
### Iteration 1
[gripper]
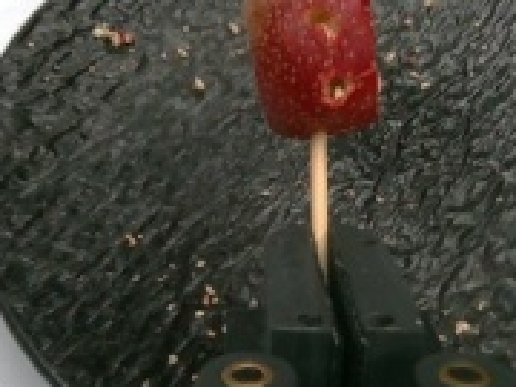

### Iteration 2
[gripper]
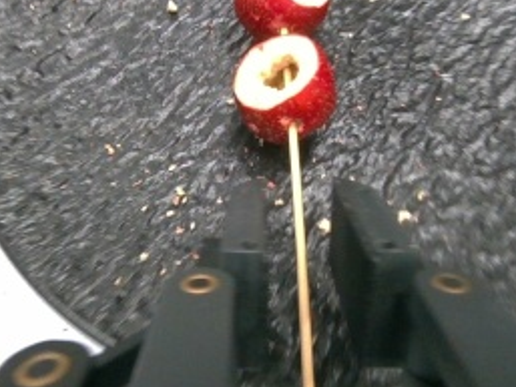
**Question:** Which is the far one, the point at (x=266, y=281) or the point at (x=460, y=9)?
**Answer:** The point at (x=460, y=9), it's more distant.

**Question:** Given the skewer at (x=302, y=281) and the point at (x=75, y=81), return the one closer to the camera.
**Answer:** That's the skewer at (x=302, y=281).

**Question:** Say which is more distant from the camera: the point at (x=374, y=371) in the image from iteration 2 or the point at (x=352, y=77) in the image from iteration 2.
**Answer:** I'd go with the point at (x=352, y=77) in the image from iteration 2.

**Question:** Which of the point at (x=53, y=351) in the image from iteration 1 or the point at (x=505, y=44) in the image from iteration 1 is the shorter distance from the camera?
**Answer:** Closer: the point at (x=53, y=351) in the image from iteration 1

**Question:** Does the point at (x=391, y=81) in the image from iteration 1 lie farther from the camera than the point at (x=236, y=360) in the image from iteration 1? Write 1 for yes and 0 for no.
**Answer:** 1

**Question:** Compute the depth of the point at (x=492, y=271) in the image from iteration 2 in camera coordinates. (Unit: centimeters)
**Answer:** About 11.9 cm from the camera.

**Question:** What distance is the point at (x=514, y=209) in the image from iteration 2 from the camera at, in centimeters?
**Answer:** I'd say 12.8 cm.

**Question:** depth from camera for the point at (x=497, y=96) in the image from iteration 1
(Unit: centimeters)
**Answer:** 21.1 cm or so.

